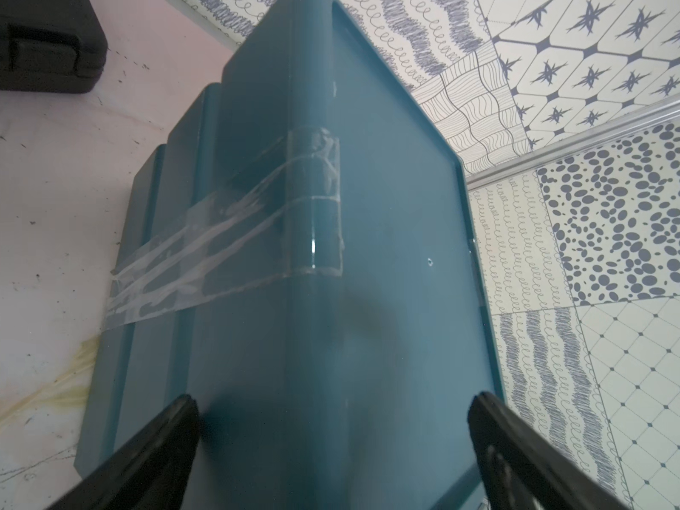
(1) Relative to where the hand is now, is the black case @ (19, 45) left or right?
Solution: Left.
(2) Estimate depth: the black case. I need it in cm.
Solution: Approximately 17.6 cm.
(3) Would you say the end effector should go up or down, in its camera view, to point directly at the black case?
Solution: Up.
